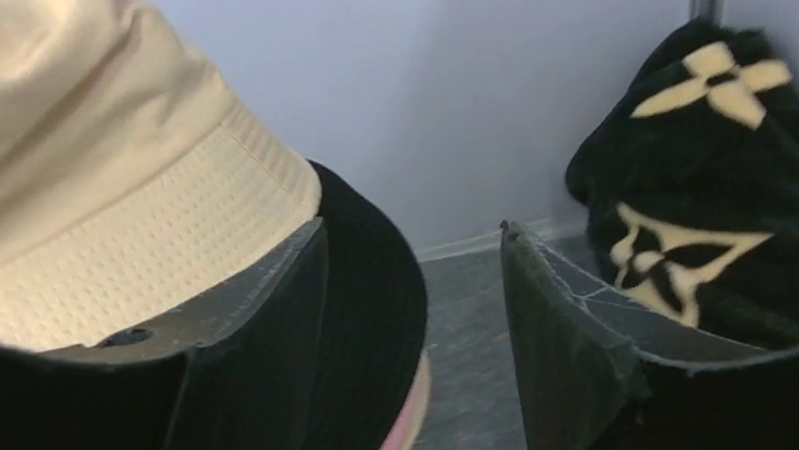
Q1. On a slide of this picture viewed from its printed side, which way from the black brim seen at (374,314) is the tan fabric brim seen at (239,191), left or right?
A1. left

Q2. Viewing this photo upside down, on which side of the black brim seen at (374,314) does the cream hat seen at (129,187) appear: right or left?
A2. right

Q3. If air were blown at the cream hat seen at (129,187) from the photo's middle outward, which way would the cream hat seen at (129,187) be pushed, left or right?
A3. left

